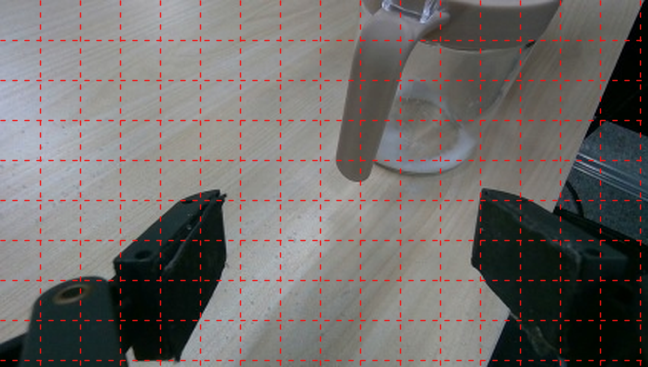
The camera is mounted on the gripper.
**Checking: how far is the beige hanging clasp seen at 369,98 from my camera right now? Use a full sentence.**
The z-distance from the camera to the beige hanging clasp seen at 369,98 is 0.118 meters.

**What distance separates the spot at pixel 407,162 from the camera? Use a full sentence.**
In camera coordinates, the spot at pixel 407,162 has a depth of 0.176 meters.

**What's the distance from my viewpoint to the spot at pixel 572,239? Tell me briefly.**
The depth of the spot at pixel 572,239 is 0.067 meters.

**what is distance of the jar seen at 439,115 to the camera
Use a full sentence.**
The jar seen at 439,115 lies at roughly 0.154 meters from the camera.

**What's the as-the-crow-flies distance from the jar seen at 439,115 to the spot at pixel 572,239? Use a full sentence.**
A straight line from the jar seen at 439,115 to the spot at pixel 572,239 would be 0.097 meters long.

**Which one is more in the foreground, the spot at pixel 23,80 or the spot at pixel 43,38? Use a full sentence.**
Between the spot at pixel 43,38 and the spot at pixel 23,80, the nearer to the camera turns out to be the spot at pixel 23,80.

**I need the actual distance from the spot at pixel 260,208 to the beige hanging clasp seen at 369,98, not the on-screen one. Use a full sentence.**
The direct distance between the spot at pixel 260,208 and the beige hanging clasp seen at 369,98 works out to 0.078 meters.

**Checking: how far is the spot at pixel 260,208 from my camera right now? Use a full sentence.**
The range from the camera to the spot at pixel 260,208 is 0.163 meters.

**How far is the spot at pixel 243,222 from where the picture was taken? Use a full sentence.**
The image puts the spot at pixel 243,222 at a depth of 0.158 meters.

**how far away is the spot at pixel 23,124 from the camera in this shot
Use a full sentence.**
The image puts the spot at pixel 23,124 at a depth of 0.183 meters.

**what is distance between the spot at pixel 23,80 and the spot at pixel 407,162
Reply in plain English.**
Straight-line distance, the spot at pixel 23,80 to the spot at pixel 407,162: 0.242 meters.

